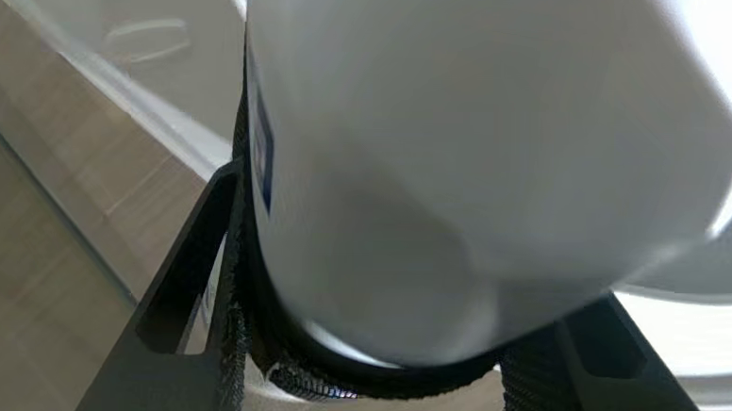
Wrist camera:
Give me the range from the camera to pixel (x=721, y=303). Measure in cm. Pixel (x=721, y=303) sits about 29.0 cm away.
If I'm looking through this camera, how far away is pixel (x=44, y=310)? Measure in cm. The camera is 72.0 cm from pixel (x=44, y=310).
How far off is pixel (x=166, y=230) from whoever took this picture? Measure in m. Looks like 0.657 m.
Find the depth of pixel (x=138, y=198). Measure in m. I'd estimate 0.647 m.
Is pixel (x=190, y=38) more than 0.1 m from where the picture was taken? Yes.
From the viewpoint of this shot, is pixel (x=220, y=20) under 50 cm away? Yes.
